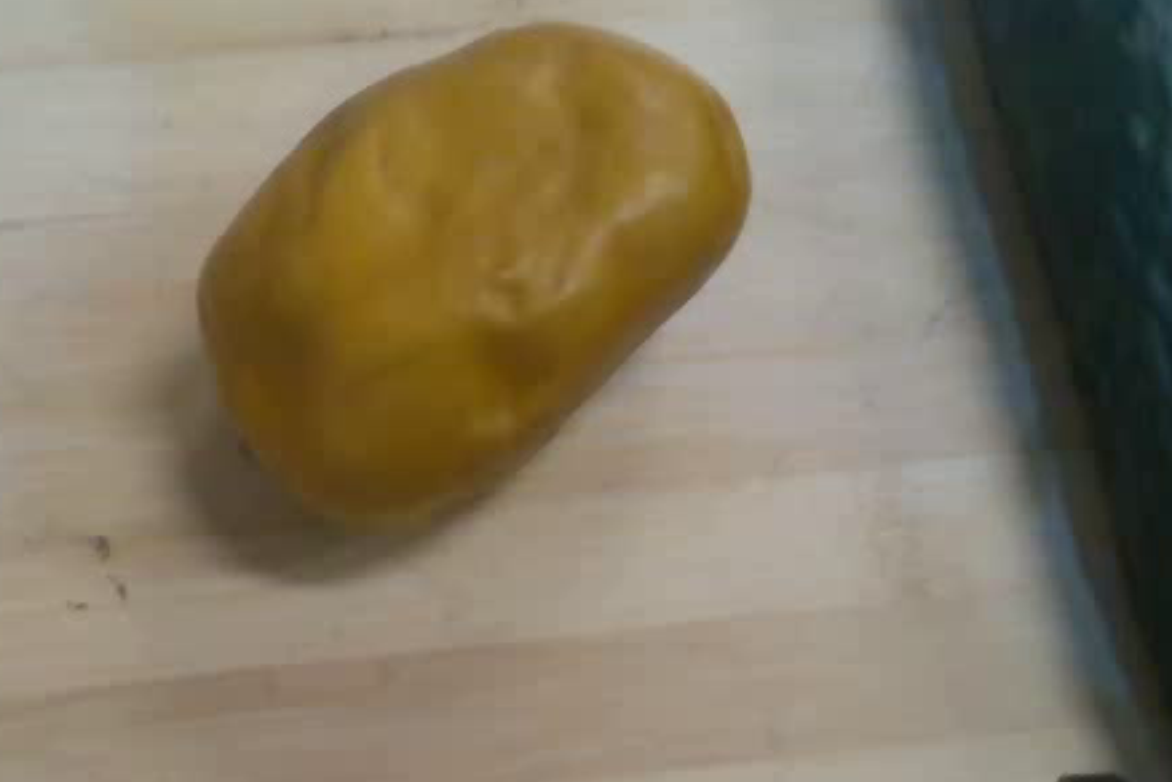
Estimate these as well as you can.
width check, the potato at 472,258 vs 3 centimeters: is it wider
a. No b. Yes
b. Yes
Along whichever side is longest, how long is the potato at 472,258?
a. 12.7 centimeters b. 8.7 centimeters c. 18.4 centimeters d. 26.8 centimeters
b. 8.7 centimeters
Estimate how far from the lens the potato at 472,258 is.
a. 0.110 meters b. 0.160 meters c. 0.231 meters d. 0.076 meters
c. 0.231 meters
